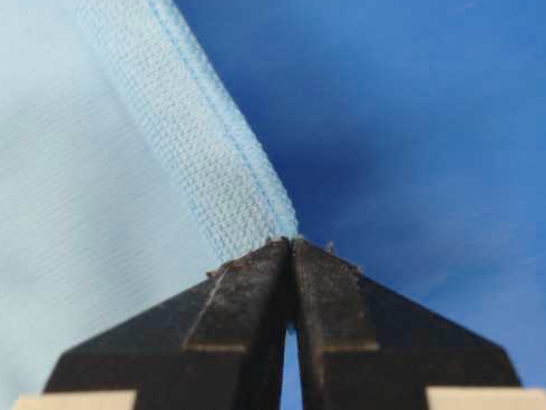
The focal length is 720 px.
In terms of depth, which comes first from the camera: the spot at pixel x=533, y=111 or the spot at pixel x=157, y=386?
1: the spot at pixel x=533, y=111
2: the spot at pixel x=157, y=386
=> 2
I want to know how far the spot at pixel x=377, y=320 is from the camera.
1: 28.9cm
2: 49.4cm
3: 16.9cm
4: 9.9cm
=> 4
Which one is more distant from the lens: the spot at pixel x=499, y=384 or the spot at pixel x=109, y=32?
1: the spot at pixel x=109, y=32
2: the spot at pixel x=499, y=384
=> 1
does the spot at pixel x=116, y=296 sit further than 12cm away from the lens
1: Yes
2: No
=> 1
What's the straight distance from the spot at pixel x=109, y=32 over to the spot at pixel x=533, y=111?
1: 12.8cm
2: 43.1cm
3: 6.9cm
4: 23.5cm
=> 1
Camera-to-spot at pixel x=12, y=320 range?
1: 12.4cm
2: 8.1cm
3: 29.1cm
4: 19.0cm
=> 4
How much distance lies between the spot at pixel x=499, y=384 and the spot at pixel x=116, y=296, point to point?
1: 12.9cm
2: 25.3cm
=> 1
